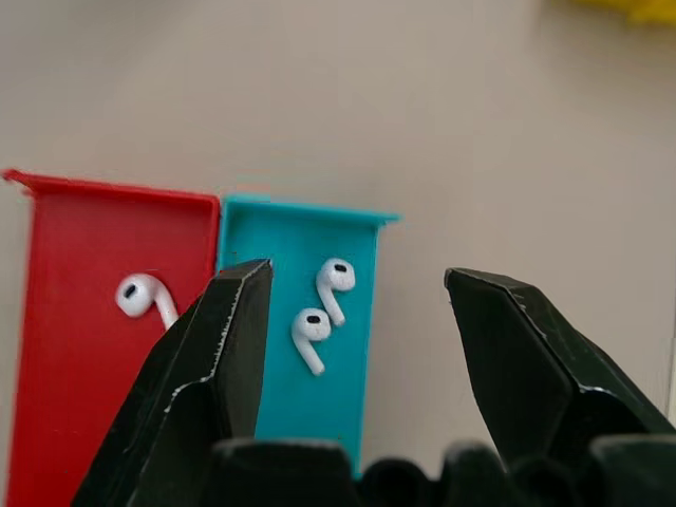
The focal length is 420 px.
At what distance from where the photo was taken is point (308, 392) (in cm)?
18.9

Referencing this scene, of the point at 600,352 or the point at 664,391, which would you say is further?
the point at 664,391

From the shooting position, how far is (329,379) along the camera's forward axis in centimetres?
19.0

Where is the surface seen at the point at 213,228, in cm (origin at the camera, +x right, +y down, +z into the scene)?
(-4.8, -1.0, 16.9)

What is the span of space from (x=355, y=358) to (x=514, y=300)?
0.417ft

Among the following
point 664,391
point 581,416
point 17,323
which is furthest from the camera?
point 664,391

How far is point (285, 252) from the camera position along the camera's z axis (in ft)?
0.614

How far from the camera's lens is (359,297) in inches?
7.58

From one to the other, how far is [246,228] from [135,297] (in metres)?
0.052

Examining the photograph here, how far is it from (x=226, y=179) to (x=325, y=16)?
9.2 centimetres

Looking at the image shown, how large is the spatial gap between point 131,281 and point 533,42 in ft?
0.764

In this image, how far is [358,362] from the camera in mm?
192

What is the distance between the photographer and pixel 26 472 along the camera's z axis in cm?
16.2

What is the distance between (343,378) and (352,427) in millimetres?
22

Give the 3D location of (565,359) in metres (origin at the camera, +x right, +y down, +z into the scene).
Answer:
(0.035, 0.016, 0.062)

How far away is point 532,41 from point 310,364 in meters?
0.205

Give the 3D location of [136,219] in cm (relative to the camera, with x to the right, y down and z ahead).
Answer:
(-8.1, -1.4, 17.1)

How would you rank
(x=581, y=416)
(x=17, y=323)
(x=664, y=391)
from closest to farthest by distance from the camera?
(x=581, y=416) → (x=17, y=323) → (x=664, y=391)

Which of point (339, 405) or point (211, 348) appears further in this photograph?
point (339, 405)

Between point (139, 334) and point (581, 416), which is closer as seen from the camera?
point (581, 416)

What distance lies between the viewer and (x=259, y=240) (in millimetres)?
184

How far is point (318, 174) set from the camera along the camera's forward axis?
194 millimetres

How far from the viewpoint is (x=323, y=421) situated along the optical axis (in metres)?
0.189
